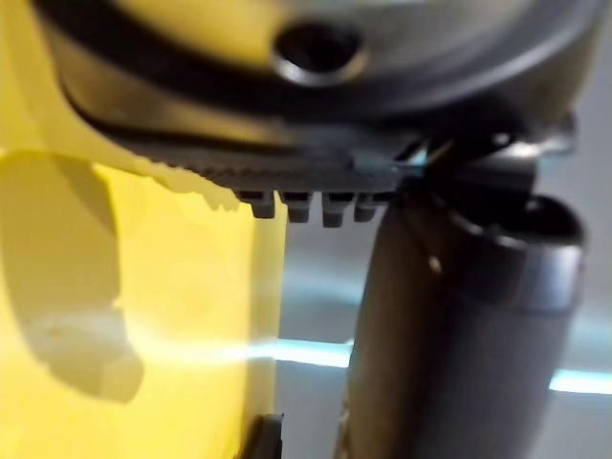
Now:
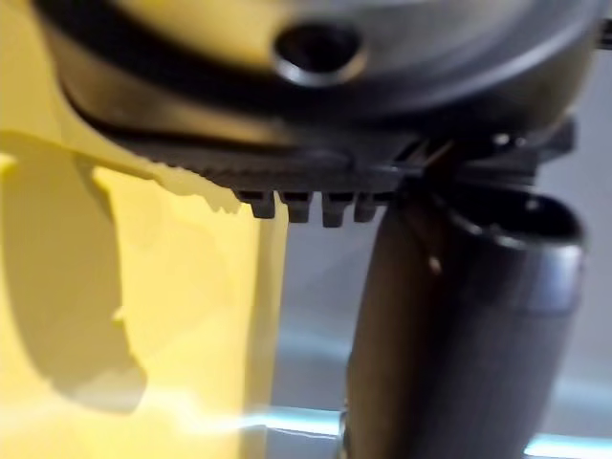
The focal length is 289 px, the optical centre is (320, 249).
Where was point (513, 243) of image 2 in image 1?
on the gripper
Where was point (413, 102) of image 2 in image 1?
on the gripper
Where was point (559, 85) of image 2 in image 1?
on the gripper
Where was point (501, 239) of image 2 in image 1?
on the gripper
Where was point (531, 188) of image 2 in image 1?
on the gripper
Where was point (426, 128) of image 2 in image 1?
on the gripper
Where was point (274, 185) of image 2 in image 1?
on the gripper
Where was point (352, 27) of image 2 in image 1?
on the gripper
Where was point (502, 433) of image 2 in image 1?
on the gripper
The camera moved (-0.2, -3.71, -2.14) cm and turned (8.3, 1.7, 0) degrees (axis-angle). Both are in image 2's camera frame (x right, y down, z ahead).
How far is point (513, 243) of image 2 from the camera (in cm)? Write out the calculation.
Same point in image 1: it moves with the camera, so can't triangulate
Depth by eye ~ 3.9 cm
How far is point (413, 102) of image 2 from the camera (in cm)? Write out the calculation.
Same point in image 1: it moves with the camera, so can't triangulate
Depth by eye ~ 4.3 cm
